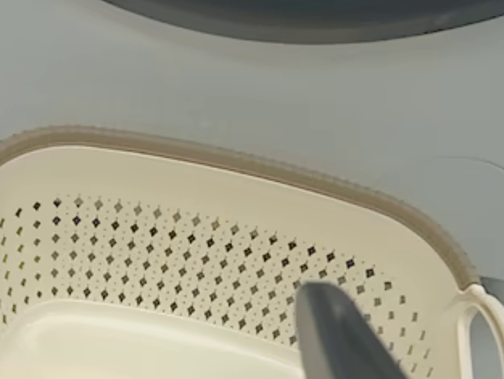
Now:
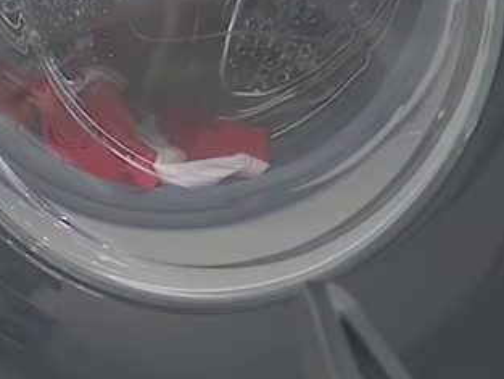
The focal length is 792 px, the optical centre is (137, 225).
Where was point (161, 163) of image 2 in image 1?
out of view
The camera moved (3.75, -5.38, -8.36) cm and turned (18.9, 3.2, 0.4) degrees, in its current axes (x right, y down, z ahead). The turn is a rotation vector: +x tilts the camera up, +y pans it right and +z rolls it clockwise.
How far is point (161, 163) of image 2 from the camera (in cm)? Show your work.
In image 1: out of view, so can't triangulate
Depth ≈ 45.8 cm
